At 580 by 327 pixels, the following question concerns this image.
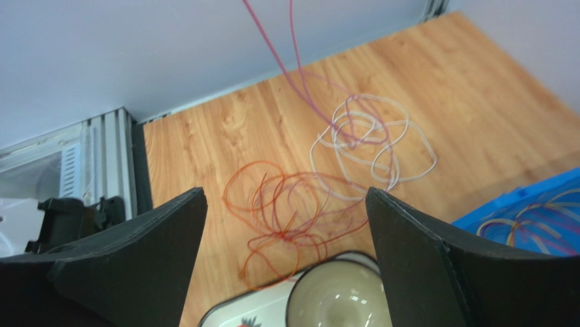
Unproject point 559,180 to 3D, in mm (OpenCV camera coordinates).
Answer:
(296, 20, 315)

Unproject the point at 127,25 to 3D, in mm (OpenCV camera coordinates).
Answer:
(-266, -227, 486)

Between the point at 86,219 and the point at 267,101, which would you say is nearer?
the point at 86,219

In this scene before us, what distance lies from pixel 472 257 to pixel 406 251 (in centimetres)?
3.7

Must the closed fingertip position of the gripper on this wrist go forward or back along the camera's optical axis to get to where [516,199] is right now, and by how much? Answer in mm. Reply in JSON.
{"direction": "forward", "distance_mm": 163}

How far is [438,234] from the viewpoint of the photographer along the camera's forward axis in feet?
0.276

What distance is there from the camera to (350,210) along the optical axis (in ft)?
1.464

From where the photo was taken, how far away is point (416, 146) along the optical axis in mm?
483

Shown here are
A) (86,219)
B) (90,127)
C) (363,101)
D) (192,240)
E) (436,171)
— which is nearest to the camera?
(192,240)

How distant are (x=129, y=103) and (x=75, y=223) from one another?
1.094 feet

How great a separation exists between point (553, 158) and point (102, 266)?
0.585 m

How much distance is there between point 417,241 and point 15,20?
600mm

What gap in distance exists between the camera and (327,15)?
0.597 m

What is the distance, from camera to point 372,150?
0.490m

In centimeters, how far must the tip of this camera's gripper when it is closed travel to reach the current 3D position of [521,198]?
30.3

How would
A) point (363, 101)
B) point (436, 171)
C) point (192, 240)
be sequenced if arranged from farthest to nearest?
point (363, 101) > point (436, 171) > point (192, 240)

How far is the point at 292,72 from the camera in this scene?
1.976 feet

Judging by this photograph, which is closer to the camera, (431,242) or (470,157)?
(431,242)

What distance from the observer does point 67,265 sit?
0.057m

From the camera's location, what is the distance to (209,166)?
52.0 cm

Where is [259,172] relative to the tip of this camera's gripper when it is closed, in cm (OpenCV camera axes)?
(-4.6, 0.1, 35.1)

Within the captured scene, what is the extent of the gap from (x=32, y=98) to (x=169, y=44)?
27.2 centimetres

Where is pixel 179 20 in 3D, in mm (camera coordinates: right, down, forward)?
(-187, -245, 509)

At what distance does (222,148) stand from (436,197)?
1.194 feet

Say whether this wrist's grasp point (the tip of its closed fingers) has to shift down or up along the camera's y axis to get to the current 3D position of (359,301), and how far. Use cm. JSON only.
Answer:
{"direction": "down", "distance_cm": 15.9}

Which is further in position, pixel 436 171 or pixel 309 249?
pixel 436 171

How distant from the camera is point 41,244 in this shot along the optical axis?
31.9 cm
